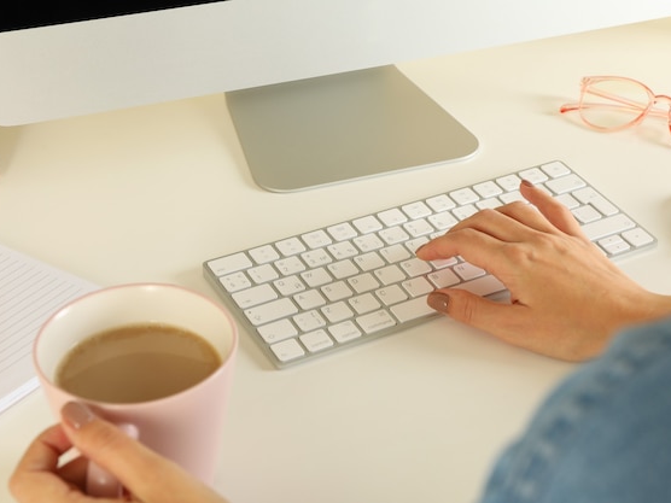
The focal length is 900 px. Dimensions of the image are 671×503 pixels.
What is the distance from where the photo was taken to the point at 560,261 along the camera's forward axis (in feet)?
2.13

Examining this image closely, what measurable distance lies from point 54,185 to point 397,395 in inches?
15.2

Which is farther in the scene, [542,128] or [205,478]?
[542,128]

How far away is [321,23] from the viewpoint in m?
0.78

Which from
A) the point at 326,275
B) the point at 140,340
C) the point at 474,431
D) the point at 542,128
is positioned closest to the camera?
the point at 140,340

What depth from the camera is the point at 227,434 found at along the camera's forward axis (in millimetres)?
552

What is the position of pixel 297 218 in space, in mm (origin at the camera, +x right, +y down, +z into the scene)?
(-32, -27, 750)

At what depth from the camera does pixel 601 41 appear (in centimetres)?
110

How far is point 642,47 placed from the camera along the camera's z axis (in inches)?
42.7

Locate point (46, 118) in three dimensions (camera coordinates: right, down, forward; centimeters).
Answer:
(-23, -11, 72)

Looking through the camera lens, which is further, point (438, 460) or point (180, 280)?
point (180, 280)

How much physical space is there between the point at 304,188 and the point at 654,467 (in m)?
0.58

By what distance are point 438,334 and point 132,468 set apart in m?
0.29

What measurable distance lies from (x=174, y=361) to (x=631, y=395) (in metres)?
0.28

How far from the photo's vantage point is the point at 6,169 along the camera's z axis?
81 cm

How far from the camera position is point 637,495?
0.75ft

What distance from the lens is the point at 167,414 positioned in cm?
42

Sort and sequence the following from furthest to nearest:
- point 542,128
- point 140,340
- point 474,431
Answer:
point 542,128 → point 474,431 → point 140,340

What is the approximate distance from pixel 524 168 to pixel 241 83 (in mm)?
268

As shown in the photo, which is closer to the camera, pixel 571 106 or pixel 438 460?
pixel 438 460

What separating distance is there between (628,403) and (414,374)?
0.37 meters

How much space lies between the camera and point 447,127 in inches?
34.7

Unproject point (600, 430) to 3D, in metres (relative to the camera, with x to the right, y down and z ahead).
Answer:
(0.07, 0.05, 0.24)
